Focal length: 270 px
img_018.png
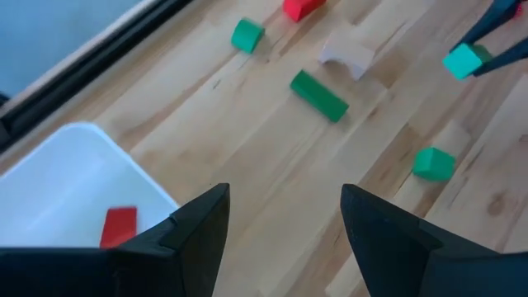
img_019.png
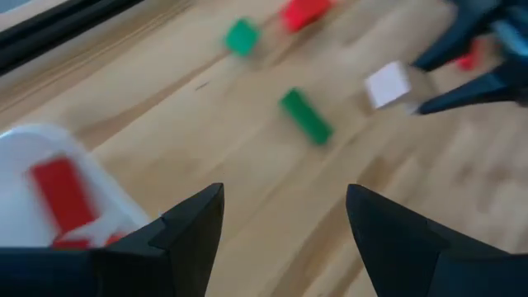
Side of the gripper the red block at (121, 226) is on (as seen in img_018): left
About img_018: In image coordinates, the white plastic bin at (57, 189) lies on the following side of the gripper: left.
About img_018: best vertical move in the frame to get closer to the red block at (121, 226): down
